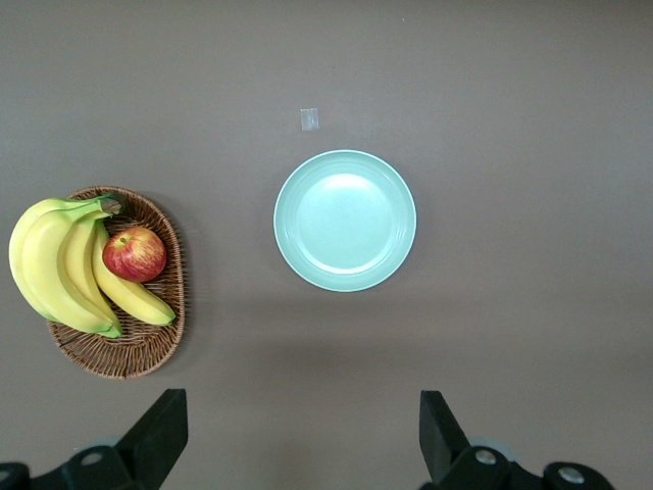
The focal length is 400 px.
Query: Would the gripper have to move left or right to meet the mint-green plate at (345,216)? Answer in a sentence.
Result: I'm going with right.
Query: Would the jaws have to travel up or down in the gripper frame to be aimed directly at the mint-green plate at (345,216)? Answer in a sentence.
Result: The gripper should go up.
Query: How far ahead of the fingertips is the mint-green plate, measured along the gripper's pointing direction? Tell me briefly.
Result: About 41.4 cm.
